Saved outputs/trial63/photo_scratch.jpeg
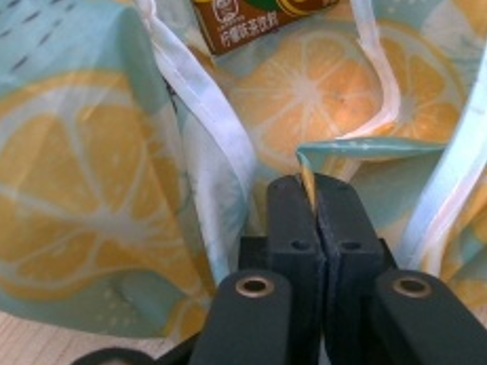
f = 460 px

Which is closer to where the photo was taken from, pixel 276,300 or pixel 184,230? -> It's pixel 276,300.
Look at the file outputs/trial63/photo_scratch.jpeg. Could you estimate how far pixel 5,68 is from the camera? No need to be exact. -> I'd say 0.08 meters.
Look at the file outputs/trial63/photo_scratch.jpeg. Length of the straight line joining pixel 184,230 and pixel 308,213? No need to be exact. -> Approximately 0.03 meters.
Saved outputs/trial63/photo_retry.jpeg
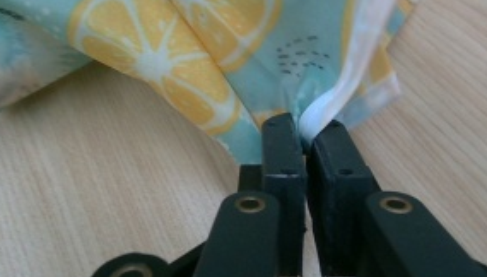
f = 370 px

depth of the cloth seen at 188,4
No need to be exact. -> Depth: 0.11 meters.
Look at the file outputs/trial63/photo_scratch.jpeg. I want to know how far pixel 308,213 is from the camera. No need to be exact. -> It's roughly 0.09 meters from the lens.
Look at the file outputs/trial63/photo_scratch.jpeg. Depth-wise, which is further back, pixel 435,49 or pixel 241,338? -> Pixel 435,49 is further away.
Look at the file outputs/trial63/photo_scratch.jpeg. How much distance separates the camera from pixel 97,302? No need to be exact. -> Depth: 0.10 meters.
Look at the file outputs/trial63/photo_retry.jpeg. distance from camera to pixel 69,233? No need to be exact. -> Estimated at 0.12 meters.
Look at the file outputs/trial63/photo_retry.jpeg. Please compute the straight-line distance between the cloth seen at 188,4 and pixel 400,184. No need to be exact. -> 0.09 meters or so.
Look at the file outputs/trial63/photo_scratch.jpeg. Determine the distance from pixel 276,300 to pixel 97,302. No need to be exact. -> 0.05 meters or so.
